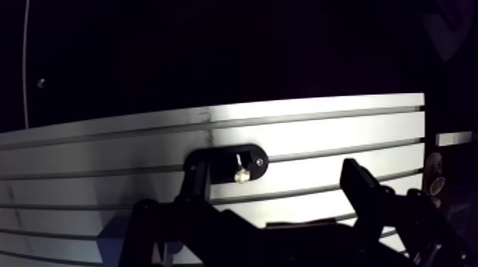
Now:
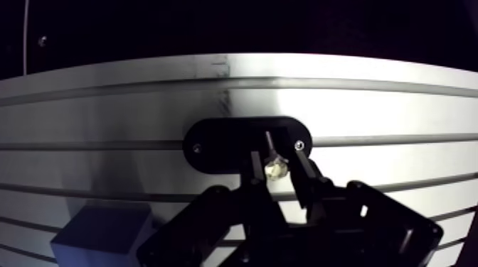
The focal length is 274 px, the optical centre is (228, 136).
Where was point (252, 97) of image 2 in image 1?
[228, 133]
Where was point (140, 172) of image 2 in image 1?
[155, 188]
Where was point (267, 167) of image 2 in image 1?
[236, 175]
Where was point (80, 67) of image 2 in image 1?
[109, 117]
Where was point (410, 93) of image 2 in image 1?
[340, 118]
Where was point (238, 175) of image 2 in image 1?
[225, 185]
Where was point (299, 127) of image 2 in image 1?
[258, 150]
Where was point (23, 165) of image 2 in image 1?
[63, 189]
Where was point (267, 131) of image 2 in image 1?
[237, 154]
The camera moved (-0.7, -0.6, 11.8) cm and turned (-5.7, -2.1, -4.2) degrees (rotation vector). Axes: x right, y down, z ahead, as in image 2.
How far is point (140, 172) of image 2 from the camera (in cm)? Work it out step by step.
In image 1: (155, 188)
Lens distortion: small
Corrected for the turn = (155, 188) rotated by (5.7, 2.1, 4.2) degrees = (164, 155)
Disparity in x = 164 - 140 = 24 px
Pixels from centre = 164 - 228 = -64 px
Depth = (focal length · move right - pixels from centre · move ahead) / disparity = (274 · (-0.7) - (-64) · 11.8) / 24 = (-191.8 - (-755.2)) / 24 = 563.4 / 24 = 23.5 cm
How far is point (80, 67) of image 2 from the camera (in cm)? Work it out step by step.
In image 1: (109, 117)
Lens distortion: too large to triangulate
Depth by eye ≈ 21.2 cm
